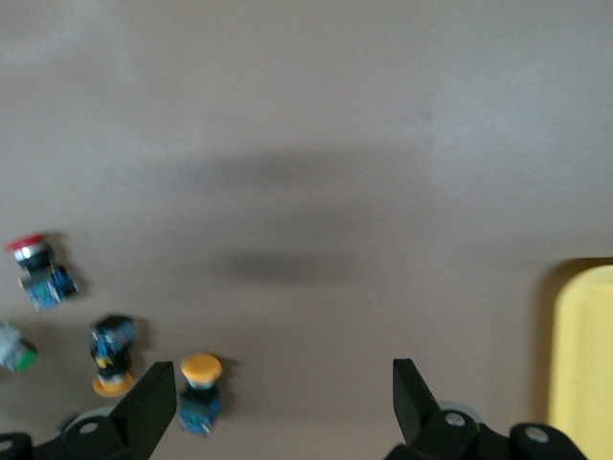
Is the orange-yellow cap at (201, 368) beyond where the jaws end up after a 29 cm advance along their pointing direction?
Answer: No.
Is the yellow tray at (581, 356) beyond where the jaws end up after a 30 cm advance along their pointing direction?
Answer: No.
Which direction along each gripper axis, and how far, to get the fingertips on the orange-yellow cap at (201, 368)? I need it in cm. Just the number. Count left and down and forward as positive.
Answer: [+9.7, +10.5, +20.6]
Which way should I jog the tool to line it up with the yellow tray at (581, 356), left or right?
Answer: right
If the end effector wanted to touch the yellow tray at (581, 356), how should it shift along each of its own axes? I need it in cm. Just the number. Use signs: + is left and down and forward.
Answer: [-25.2, +6.8, +14.9]
